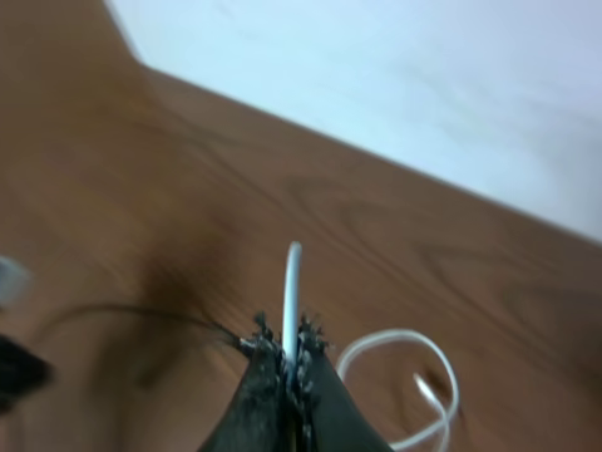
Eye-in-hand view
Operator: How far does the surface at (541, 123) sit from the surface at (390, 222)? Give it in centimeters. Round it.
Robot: Just about 19 centimeters.
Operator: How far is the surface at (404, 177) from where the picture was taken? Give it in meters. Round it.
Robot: Approximately 0.54 meters.
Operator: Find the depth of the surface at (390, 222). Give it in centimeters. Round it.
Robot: Maybe 50 centimeters.
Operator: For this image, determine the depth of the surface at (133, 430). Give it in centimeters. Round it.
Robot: Looks like 41 centimeters.
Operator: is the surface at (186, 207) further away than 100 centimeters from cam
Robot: no
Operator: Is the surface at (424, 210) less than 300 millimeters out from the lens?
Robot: no
